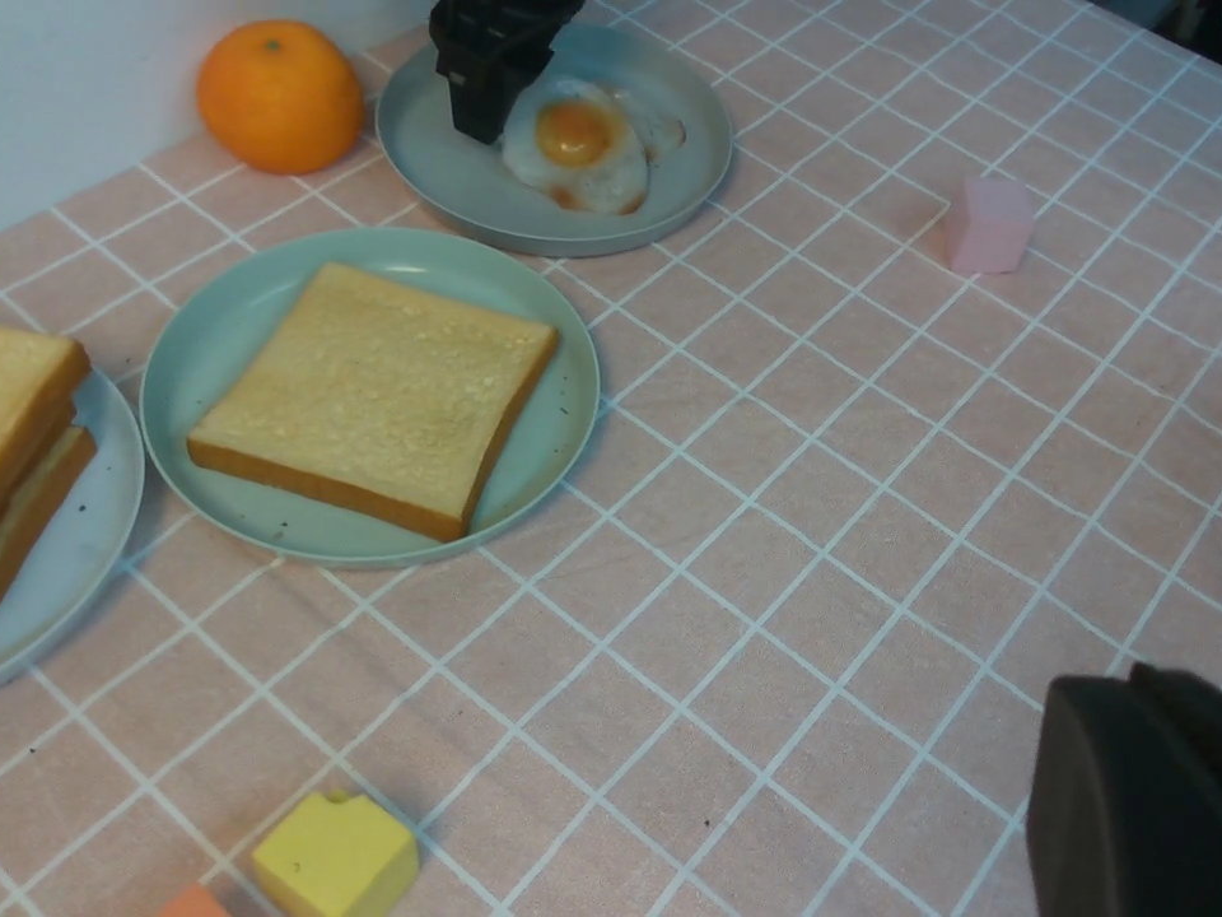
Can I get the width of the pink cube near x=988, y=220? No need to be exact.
about 0.05 meters
